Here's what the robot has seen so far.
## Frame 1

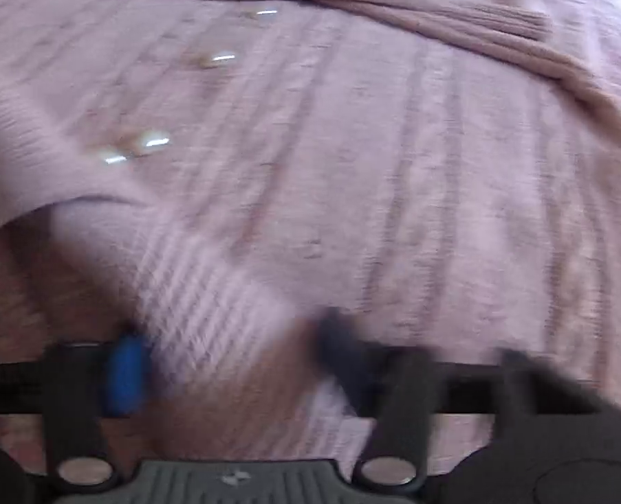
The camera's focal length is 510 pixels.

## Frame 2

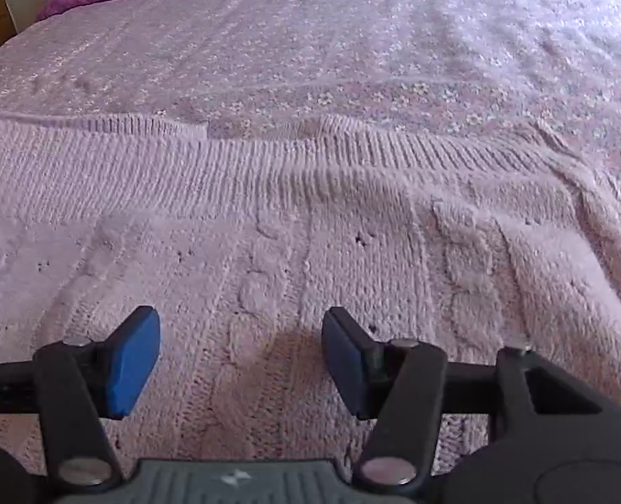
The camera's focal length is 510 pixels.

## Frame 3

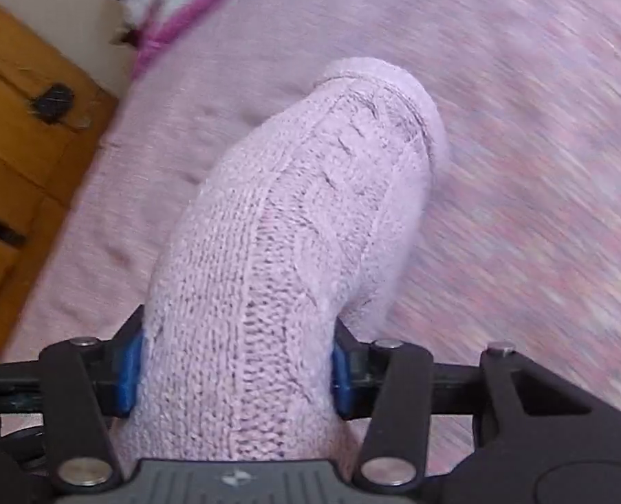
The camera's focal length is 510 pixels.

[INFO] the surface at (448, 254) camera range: 268 millimetres
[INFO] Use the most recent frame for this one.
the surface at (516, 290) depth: 231 millimetres
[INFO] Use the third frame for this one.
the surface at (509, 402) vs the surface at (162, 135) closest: The surface at (509, 402)
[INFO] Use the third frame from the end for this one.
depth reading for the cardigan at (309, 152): 213 millimetres
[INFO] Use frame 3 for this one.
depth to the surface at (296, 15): 694 millimetres
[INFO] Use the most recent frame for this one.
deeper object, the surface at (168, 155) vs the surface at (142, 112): The surface at (142, 112)
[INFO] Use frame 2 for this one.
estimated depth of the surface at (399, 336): 174 millimetres
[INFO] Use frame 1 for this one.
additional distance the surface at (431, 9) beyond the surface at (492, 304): 125 millimetres
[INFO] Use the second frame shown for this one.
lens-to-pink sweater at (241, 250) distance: 216 millimetres
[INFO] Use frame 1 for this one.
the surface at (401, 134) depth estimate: 230 millimetres
